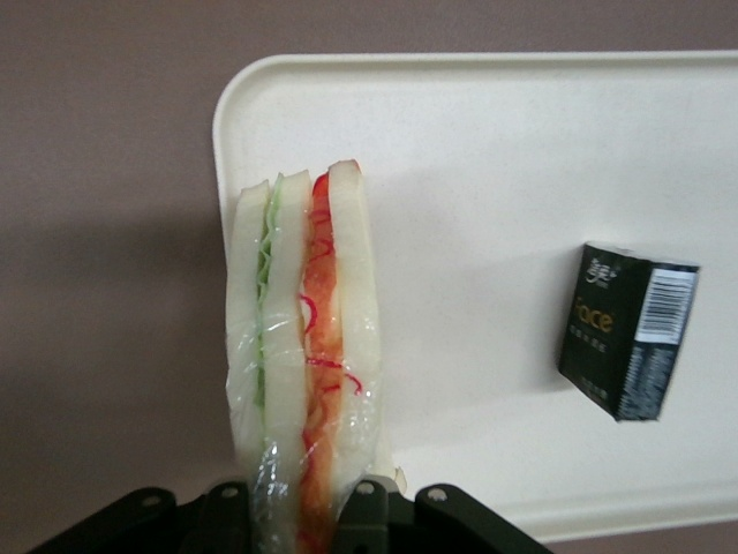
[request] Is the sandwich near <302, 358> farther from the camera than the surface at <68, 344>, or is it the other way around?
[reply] surface at <68, 344>
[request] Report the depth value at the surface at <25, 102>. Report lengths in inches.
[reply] 7.8
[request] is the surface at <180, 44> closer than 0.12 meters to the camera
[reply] No.
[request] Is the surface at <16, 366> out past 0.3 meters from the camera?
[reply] No.
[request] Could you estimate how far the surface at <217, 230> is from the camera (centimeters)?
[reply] 21.7
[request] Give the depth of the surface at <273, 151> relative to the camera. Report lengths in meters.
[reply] 0.210
